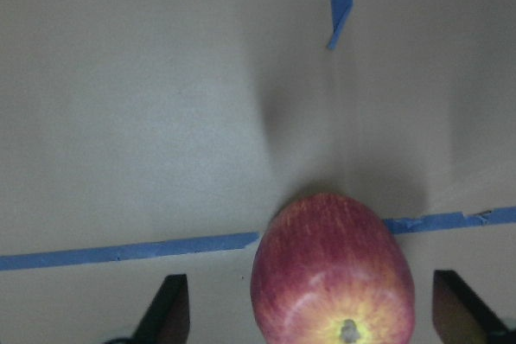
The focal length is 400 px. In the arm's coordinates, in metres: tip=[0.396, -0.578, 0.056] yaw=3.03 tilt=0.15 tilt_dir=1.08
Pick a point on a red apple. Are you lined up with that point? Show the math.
Red apple: pixel (333, 281)
Where the gripper would land: (307, 267)
Error right in the picture ≈ 0.010 m
Error up in the picture ≈ -0.004 m
Picture right, in the arm's axes = (cos(yaw), sin(yaw)) = (cos(3.03), sin(3.03)) = (-0.994, 0.111)
Picture up, in the arm's axes = (-sin(yaw), cos(yaw)) = (-0.111, -0.994)
Move = error right * picture right + error up * picture up = 0.010 * (-0.994, 0.111) + (-0.004) * (-0.111, -0.994) = (-0.009, 0.005) m
Goal = tip + move = (0.396, -0.578) + (-0.009, 0.005) = (0.387, -0.573) m
Distance to move = sqrt((-0.009)^2 + 0.005^2) = 0.010 m
Lined up (within 0.02 m)? 0.010 < 0.02, so yes
